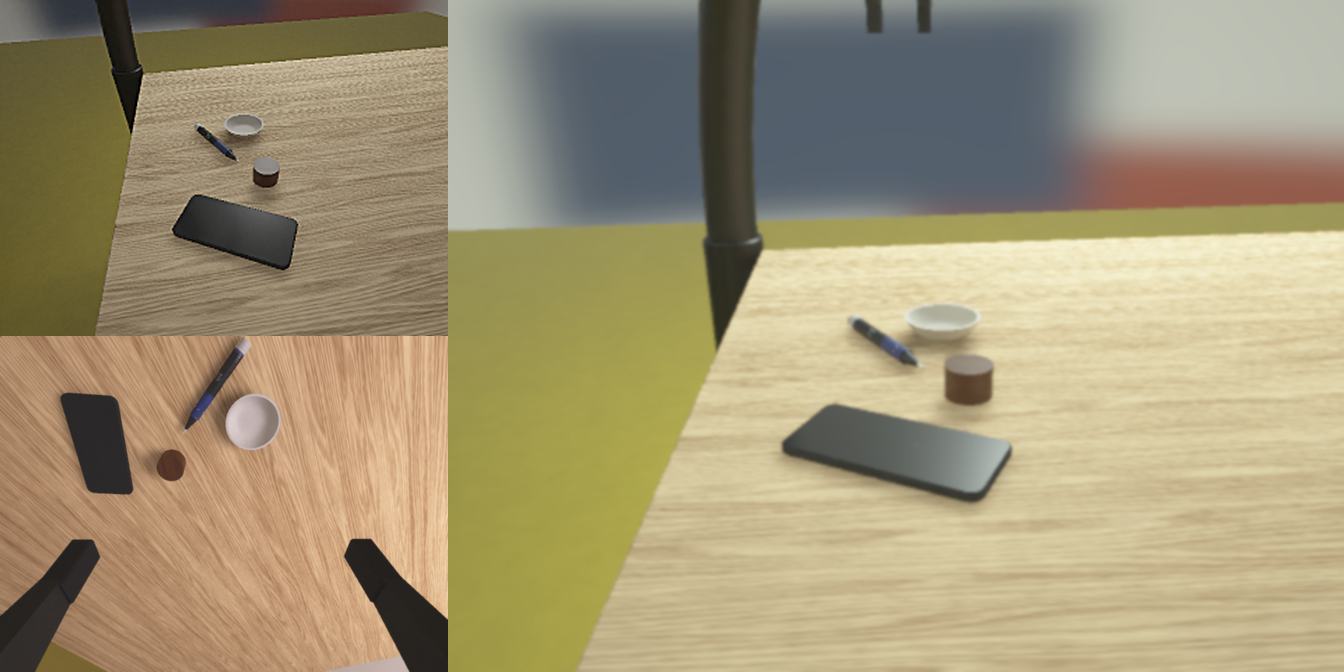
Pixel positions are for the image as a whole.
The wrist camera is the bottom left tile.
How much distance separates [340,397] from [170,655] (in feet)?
2.78

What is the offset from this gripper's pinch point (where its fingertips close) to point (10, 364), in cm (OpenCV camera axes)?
(-27.7, -20.0, 20.8)

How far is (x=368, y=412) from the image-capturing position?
34.5cm

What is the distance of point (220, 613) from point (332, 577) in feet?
0.99

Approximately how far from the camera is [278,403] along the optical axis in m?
0.34

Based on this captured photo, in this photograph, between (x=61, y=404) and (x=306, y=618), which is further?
(x=306, y=618)

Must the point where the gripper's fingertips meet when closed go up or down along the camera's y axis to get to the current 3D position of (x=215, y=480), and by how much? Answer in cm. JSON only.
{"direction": "up", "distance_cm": 5.9}

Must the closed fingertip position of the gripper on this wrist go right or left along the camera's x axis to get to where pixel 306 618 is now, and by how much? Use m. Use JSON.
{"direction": "right", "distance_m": 0.232}

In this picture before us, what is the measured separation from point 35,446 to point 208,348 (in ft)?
1.00

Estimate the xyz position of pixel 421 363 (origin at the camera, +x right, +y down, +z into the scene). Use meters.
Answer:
(0.264, -0.188, 0.311)

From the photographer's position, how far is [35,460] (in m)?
0.38

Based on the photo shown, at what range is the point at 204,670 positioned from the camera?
32.84 inches

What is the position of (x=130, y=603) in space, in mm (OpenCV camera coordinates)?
(-239, 255, 599)

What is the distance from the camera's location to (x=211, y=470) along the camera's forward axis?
1.292 ft

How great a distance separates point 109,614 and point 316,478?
618mm

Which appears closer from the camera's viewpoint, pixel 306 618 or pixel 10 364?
pixel 10 364

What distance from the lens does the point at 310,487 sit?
1.361ft

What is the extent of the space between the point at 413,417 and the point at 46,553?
71.8 cm

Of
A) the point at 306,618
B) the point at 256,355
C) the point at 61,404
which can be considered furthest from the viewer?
the point at 306,618

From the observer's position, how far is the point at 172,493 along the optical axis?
418 mm

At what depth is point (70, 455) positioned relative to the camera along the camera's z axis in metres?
0.37

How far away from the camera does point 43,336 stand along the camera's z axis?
0.943 ft

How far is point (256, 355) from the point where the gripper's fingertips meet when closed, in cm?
29.9

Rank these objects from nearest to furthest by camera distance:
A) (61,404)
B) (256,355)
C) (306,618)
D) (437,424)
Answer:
(256,355) → (61,404) → (437,424) → (306,618)

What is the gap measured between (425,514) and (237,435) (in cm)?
40.7

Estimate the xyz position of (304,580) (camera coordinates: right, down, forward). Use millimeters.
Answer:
(193, 185, 561)

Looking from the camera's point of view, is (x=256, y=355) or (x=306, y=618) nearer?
(x=256, y=355)
